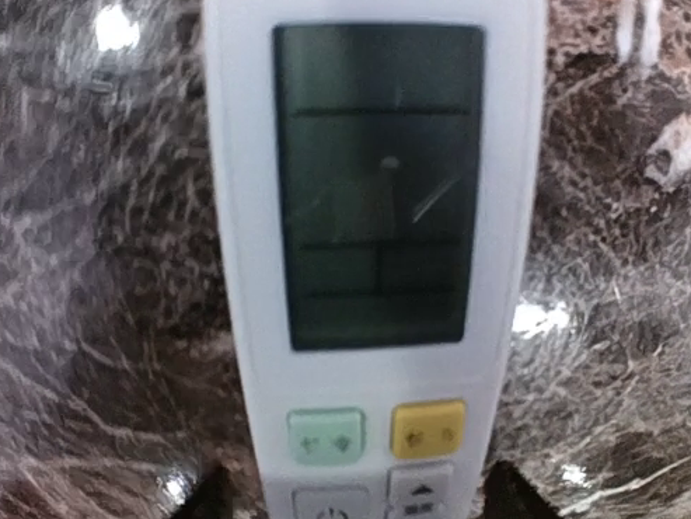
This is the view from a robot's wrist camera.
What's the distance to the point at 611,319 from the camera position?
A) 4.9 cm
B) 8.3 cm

B

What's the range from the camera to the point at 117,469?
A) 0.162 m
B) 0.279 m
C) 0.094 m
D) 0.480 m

C

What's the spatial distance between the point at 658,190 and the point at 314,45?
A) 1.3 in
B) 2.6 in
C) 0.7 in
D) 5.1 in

B

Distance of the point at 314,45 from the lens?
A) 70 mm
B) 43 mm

B

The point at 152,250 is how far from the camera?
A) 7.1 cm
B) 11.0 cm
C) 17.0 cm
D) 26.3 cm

A

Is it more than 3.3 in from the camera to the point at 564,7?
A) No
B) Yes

A

